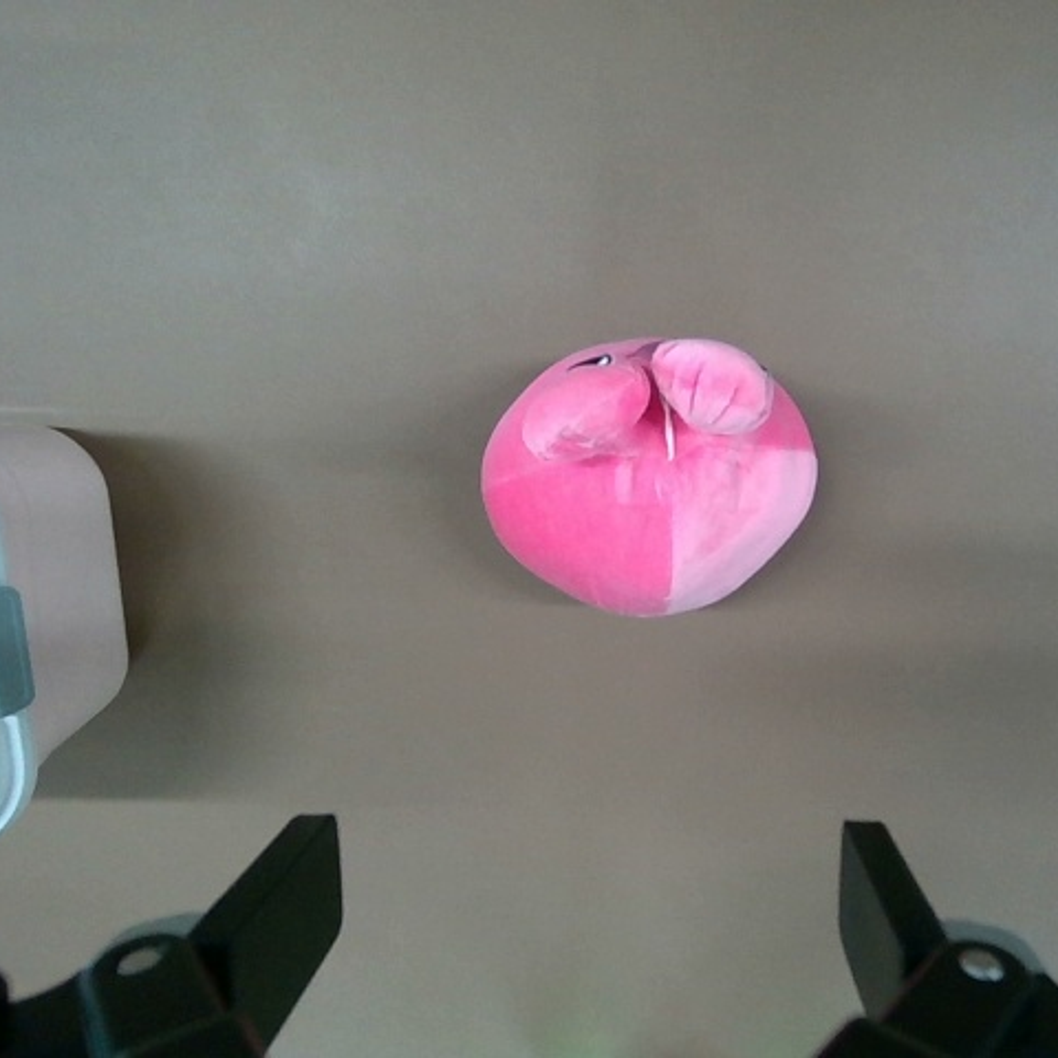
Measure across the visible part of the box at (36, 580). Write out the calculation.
True size ~ 20.0 cm
Endpoints: (36, 428), (36, 779)
Size in pixels = 779 - 428 = 351 px
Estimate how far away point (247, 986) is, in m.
0.119
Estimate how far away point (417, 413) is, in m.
0.539
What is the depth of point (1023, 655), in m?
0.577
